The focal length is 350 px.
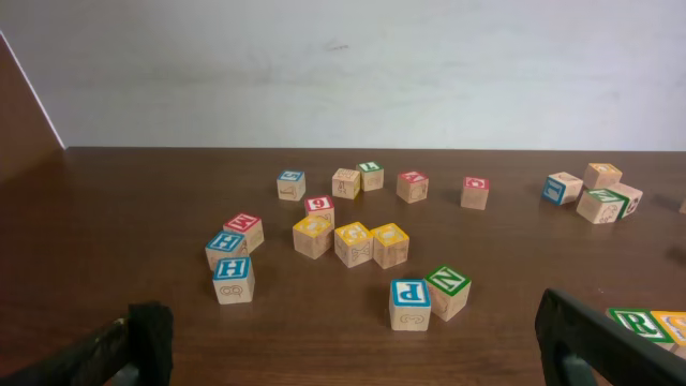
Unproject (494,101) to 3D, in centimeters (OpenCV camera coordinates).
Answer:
(24.8, -15.2, 57.1)

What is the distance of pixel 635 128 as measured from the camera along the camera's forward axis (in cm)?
58.1

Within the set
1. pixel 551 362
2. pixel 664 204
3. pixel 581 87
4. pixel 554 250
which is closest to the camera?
pixel 551 362

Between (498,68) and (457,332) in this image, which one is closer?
(457,332)

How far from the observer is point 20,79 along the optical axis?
582 millimetres

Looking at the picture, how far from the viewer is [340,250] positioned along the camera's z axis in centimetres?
36.3

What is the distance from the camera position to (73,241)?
398 mm

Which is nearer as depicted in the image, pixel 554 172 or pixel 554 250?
pixel 554 250

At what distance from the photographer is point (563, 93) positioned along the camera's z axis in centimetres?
55.8

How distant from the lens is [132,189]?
50.5 cm

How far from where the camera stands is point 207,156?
0.605 meters

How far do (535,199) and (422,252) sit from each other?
202 millimetres

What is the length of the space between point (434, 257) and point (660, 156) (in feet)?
1.669

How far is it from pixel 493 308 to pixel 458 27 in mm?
410

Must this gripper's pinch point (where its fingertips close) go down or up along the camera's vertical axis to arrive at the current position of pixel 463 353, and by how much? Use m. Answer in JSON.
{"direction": "down", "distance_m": 0.092}

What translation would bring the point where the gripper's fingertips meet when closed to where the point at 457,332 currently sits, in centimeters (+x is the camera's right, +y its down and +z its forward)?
(9.6, 8.2, 19.4)

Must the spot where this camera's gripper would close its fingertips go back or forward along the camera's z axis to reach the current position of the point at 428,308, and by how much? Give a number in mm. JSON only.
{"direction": "forward", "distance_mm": 180}

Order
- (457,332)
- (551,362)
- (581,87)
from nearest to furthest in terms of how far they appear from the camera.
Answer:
(551,362) < (457,332) < (581,87)

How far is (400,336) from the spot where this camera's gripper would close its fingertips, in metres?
0.215

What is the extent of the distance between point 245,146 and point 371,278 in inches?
15.50

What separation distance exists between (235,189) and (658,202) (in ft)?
1.902

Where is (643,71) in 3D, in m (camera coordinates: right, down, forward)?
(0.466, -0.190, 0.535)

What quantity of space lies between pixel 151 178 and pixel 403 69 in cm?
42.9

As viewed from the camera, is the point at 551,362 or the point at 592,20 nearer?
the point at 551,362

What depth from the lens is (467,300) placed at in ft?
1.046

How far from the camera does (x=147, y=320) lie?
79 millimetres

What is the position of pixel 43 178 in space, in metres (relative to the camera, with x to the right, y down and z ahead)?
(-0.470, -0.024, 0.539)
